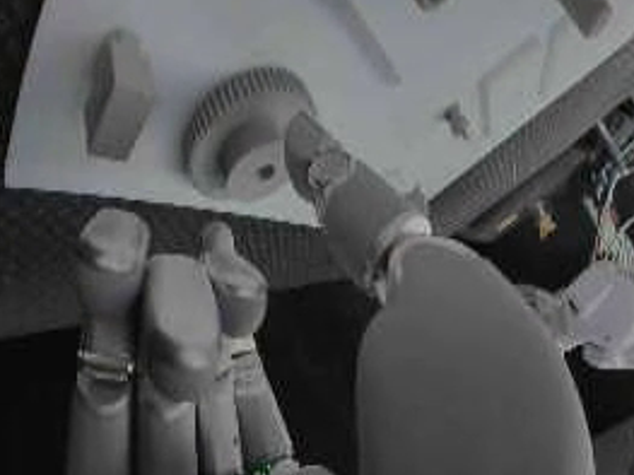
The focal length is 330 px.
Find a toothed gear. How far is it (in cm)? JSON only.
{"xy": [235, 141], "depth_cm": 11.8}
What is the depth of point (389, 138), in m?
0.207
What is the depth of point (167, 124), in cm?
11.4
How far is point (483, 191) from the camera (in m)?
0.502
